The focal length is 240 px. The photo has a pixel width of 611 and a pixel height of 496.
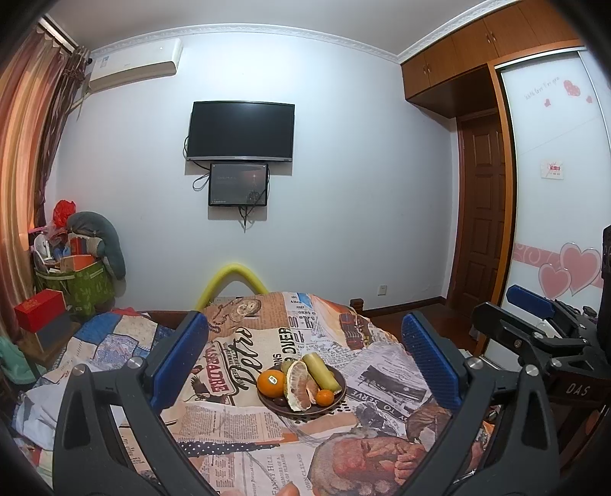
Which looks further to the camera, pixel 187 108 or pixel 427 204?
pixel 427 204

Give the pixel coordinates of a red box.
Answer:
(38,314)

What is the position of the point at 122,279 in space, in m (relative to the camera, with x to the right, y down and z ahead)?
(-1.414, 0.259, 1.391)

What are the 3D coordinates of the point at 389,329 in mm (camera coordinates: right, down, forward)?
(704, 706, 1812)

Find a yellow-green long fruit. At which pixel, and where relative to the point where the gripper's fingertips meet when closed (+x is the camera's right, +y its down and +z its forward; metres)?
[322,373], offset (0.035, 0.237, 0.318)

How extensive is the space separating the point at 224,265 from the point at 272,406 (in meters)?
1.345

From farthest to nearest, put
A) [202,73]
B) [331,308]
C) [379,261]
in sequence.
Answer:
1. [379,261]
2. [202,73]
3. [331,308]

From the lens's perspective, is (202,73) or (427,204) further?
(427,204)

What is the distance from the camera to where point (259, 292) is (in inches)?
66.81

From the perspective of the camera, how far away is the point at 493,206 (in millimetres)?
1600

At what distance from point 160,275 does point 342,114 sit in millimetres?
1866

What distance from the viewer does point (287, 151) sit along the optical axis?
152.7cm

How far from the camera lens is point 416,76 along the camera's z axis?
4.989 ft

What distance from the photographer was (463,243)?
1.994 metres

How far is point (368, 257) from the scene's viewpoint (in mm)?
1929

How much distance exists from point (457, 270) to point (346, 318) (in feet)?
6.155

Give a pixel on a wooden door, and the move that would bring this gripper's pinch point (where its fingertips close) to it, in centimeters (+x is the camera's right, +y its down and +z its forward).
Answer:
(481, 213), offset (165.7, -34.6, 162.2)

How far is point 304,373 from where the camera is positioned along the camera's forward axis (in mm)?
445

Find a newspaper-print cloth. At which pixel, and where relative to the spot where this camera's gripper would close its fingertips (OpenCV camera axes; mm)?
(244,427), offset (-113, 301, 199)

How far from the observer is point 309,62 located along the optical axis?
4.895ft

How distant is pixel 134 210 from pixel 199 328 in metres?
1.744
